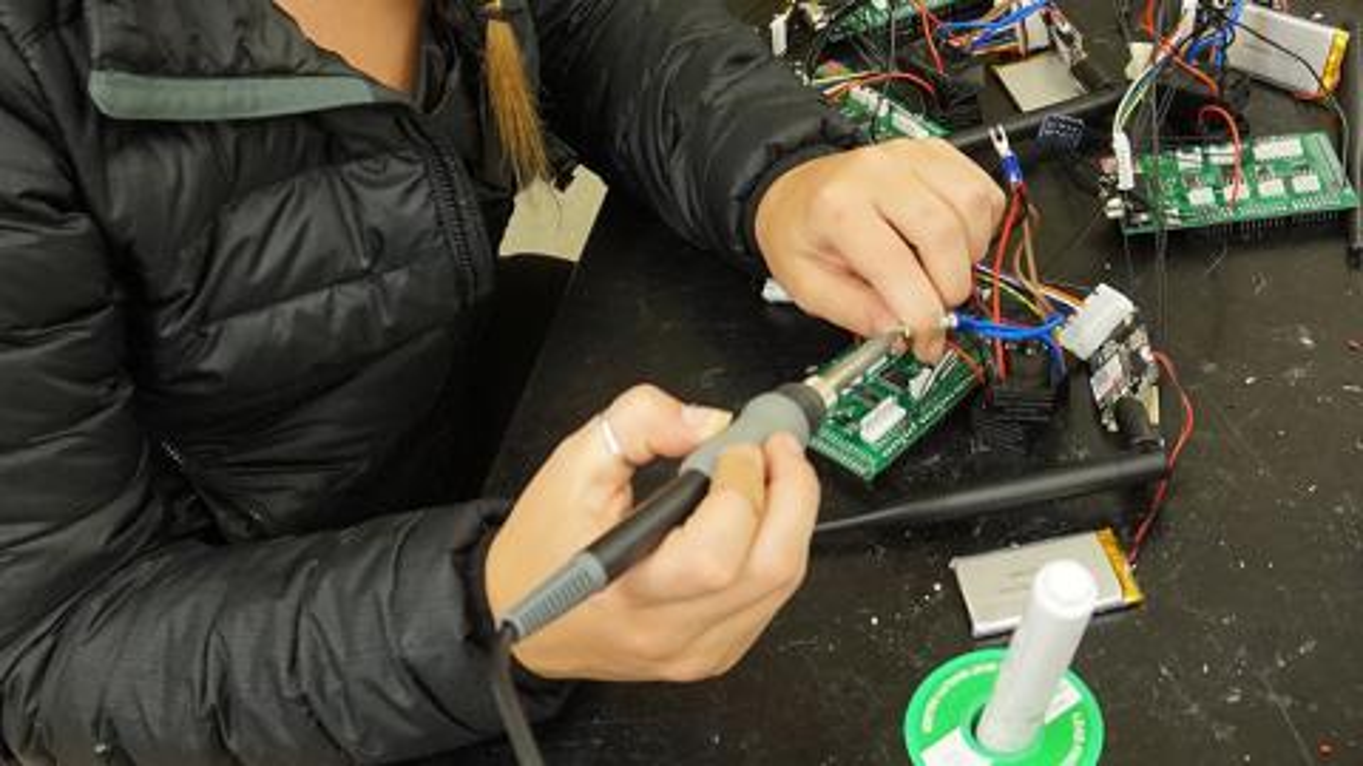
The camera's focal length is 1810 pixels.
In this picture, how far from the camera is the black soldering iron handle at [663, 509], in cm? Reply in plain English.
The black soldering iron handle at [663, 509] lies at roughly 57.0 cm from the camera.
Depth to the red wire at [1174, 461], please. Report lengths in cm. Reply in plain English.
The red wire at [1174, 461] sits 71.2 cm from the camera.
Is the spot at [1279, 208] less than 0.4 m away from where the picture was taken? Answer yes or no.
No
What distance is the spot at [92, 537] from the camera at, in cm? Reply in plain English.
The estimated depth of the spot at [92, 537] from the camera is 68.3 cm.
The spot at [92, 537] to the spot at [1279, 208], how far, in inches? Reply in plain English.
The direct distance between the spot at [92, 537] and the spot at [1279, 208] works out to 20.1 in.
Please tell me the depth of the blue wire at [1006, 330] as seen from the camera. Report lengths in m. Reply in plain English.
From where the picture was taken, the blue wire at [1006, 330] is about 0.730 m away.
